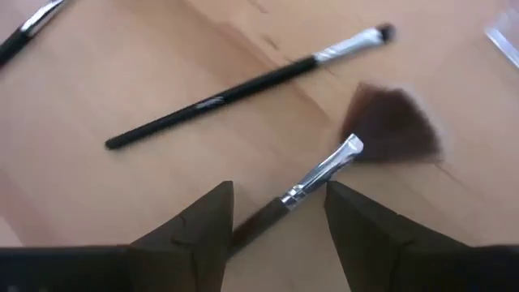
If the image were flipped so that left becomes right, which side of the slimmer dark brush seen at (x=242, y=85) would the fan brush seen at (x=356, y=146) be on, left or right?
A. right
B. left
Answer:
B. left
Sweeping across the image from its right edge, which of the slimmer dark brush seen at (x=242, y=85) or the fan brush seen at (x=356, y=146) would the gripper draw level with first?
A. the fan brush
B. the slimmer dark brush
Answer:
A. the fan brush
